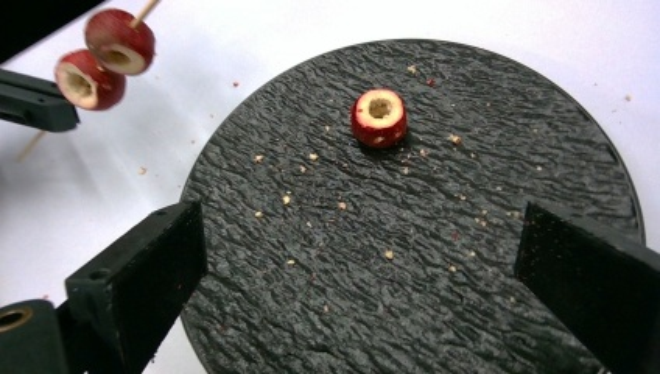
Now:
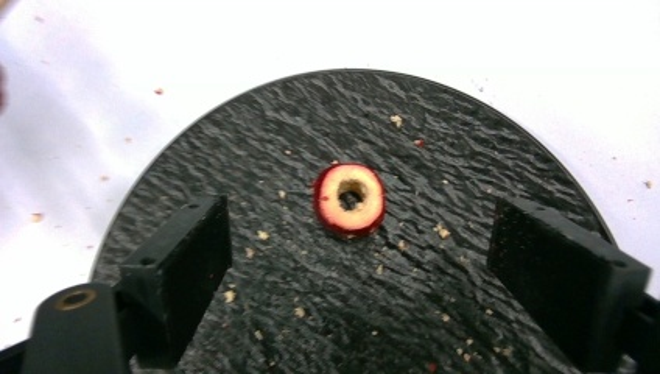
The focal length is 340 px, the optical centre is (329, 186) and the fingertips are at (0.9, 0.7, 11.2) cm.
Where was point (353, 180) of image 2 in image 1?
[380, 100]
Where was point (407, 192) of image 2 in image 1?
[422, 119]
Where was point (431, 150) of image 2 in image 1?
[440, 85]
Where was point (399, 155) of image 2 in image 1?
[413, 93]
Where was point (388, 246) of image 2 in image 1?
[412, 154]
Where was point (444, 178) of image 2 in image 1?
[451, 103]
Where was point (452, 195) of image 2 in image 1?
[459, 113]
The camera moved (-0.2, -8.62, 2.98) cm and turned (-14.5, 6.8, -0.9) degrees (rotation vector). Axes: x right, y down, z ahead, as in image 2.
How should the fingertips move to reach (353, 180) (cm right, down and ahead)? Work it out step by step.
Same point in image 1: (380, 100)
Lens distortion: small
Corrected for the turn = (380, 100) rotated by (14.5, -6.8, 0.9) degrees = (344, 2)
Disparity in y = 2 - 180 = -178 px
Pixels from centre = 2 - 186 = -184 px
Depth = (focal length * move down - pixels from centre * move ahead) / disparity = (340 * (-8.62) - (-184) * 2.98) / (-178) = (-2930.8 - (-548.32)) / (-178) = -2382.48 / (-178) = 13.4 cm
Right of the camera = (x - centre x) * depth / focal length = (353 - 329) * 13.4 / 340 = 0.9 cm
Down from the camera = (y - centre y) * depth / focal length = (180 - 186) * 13.4 / 340 = -0.2 cm
Offset = (right, down, depth) - fingertips = (0.9, -0.2, 13.4) - (0.9, 0.7, 11.2) = (0.0, -0.9, 2.2) cm
Between the fingers? no
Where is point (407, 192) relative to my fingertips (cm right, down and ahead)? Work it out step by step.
Same point in image 1: (422, 119)
Lens distortion: small
Corrected for the turn = (422, 119) rotated by (14.5, -6.8, 0.9) degrees = (387, 27)
Disparity in y = 27 - 192 = -165 px
Pixels from centre = 27 - 186 = -159 px
Depth = (focal length * move down - pixels from centre * move ahead) / disparity = (340 * (-8.62) - (-159) * 2.98) / (-165) = (-2930.8 - (-473.82)) / (-165) = -2456.98 / (-165) = 14.9 cm
Right of the camera = (x - centre x) * depth / focal length = (407 - 329) * 14.9 / 340 = 3.4 cm
Down from the camera = (y - centre y) * depth / focal length = (192 - 186) * 14.9 / 340 = 0.3 cm
Offset = (right, down, depth) - fingertips = (3.4, 0.3, 14.9) - (0.9, 0.7, 11.2) = (2.5, -0.4, 3.7) cm
Between the fingers? no
